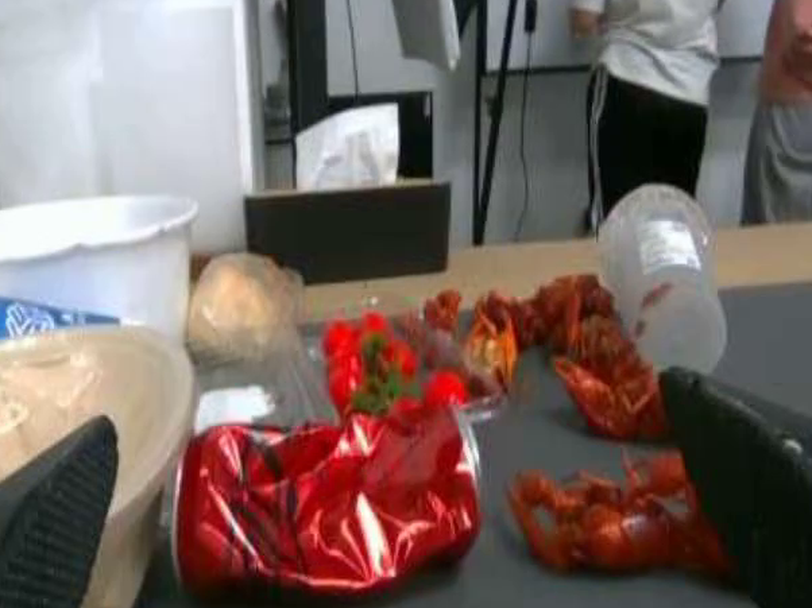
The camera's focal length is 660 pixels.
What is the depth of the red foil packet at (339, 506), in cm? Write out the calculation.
Real size: about 12.6 cm
Edges: (171, 521), (476, 495)
Apparent size = sqrt((476 - 171)^2 + (521 - 495)^2) = 306 px
Distance = focal length * real size / apparent size = 660 * 12.6 / 306 = 27.2 cm
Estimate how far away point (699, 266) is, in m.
0.45
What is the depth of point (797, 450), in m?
0.09
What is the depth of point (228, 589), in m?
0.27
